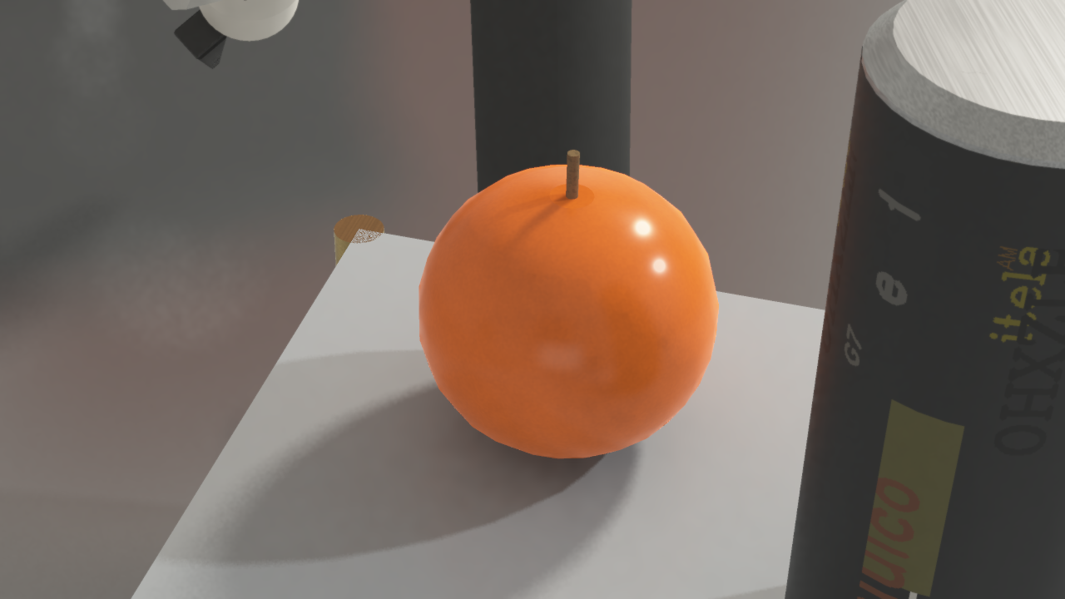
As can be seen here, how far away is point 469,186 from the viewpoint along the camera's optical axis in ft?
4.432

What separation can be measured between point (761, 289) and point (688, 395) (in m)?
0.880

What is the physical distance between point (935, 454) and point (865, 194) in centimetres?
4.3

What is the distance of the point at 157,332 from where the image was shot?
1208 mm

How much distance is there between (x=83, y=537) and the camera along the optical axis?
105.7cm

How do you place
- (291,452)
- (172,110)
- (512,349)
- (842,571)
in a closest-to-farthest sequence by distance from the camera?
1. (842,571)
2. (512,349)
3. (291,452)
4. (172,110)

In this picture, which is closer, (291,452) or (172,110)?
(291,452)

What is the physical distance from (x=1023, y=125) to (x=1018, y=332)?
1.31 inches

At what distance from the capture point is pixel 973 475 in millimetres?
292

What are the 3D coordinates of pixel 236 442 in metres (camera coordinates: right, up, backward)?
(-0.064, -0.031, -0.403)

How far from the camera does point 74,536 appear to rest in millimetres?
1058

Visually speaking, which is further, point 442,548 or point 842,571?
point 442,548

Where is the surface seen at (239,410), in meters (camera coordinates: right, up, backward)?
(-0.180, -0.068, -1.148)

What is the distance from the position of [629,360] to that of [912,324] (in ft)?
0.308

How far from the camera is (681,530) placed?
38.4cm

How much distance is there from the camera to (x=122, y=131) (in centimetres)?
140.2

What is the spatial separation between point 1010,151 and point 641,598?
0.143 m

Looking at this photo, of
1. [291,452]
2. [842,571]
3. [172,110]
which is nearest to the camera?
[842,571]

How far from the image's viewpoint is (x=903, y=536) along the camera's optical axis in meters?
0.304

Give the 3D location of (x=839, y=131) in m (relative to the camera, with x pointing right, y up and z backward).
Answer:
(0.232, 0.127, -1.421)

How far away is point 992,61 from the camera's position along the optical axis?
27.0cm

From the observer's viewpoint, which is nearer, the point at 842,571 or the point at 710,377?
the point at 842,571

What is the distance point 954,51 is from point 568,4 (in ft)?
1.778
